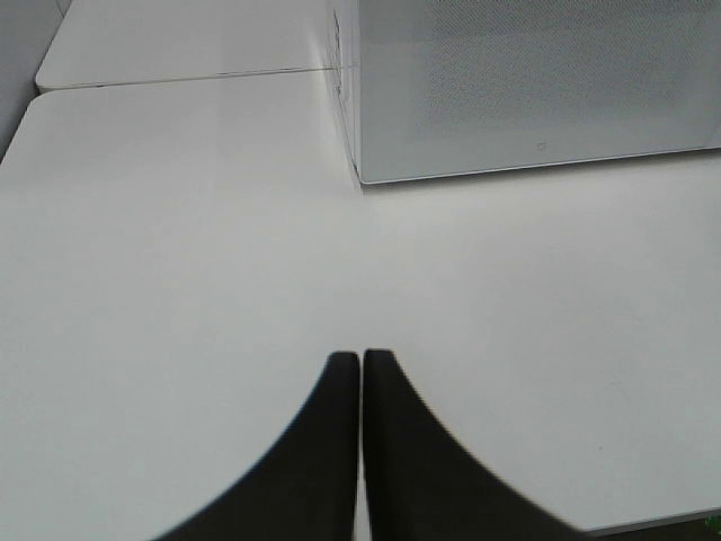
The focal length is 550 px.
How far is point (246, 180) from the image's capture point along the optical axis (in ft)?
1.77

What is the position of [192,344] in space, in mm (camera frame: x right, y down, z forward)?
(-124, 73, 415)

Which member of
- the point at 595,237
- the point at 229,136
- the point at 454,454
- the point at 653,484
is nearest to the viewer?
the point at 454,454

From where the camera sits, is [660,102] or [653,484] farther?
[660,102]

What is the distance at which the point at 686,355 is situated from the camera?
0.39 meters

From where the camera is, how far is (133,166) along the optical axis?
0.56m

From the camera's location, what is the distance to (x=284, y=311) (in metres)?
0.43

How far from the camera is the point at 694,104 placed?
1.589 feet

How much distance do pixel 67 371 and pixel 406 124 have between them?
1.040ft

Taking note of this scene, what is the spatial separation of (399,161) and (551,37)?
0.498 ft

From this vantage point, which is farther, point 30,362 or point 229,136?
point 229,136

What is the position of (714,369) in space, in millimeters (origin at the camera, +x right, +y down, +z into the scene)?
(243, 84, 383)

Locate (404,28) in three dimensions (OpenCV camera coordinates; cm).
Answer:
(3.3, -15.5, 39.8)

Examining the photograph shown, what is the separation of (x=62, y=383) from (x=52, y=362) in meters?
0.02

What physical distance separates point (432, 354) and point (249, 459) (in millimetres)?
143

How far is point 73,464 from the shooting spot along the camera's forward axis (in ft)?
1.17

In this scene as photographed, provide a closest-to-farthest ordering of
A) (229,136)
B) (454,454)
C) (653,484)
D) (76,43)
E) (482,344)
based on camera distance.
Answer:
1. (454,454)
2. (653,484)
3. (482,344)
4. (229,136)
5. (76,43)

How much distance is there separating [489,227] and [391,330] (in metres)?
0.14

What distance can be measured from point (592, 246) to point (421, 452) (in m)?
0.43

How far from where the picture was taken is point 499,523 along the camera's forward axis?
60 mm

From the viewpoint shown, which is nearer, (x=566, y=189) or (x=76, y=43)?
(x=566, y=189)

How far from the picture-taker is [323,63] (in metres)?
0.69

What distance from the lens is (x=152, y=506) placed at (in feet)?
1.11
